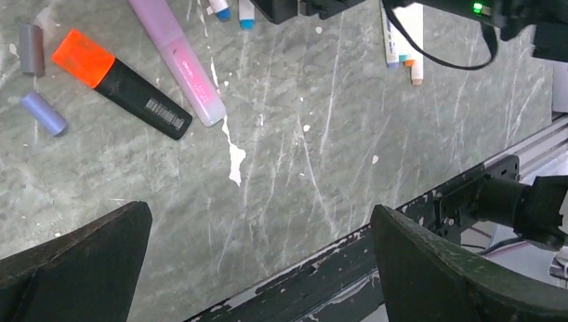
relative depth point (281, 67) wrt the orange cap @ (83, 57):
4.2 inches
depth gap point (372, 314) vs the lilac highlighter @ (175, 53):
7.8 inches
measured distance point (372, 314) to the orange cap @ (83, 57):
16.7 inches
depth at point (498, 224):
23.2 inches
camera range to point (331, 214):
17.2 inches
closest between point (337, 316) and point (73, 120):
Point (73, 120)
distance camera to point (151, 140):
12.4 inches
